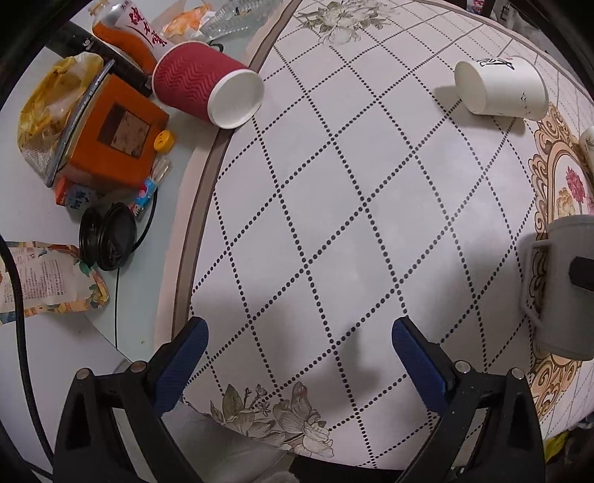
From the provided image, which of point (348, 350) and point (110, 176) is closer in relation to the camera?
point (348, 350)

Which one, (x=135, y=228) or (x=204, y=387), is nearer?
(x=204, y=387)

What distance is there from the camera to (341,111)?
0.562 feet

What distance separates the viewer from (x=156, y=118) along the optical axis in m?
0.215

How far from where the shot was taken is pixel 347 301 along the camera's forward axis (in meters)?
0.157

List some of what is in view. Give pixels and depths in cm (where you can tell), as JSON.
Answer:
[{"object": "red ribbed paper cup", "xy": [202, 84], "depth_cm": 14.0}, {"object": "white paper cup", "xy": [503, 89]}, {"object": "black coiled cable", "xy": [108, 238]}, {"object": "orange box", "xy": [111, 134]}, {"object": "patterned tablecloth", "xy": [334, 208], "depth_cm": 16.6}]

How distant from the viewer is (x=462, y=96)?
13.8 centimetres

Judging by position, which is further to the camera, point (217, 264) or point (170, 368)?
point (217, 264)

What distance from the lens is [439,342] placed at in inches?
5.36

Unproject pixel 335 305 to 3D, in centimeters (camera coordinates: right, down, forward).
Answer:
(2.6, 3.9, 15.9)

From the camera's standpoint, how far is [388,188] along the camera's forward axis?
0.513 feet

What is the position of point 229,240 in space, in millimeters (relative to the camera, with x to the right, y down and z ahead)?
(-58, -10, 185)

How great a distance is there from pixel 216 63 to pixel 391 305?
0.246 m

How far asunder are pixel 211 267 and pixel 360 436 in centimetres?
19.6

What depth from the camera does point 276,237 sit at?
175 mm

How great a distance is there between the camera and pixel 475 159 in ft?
0.453

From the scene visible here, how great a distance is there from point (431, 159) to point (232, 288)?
194 mm

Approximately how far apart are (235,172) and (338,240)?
110 mm
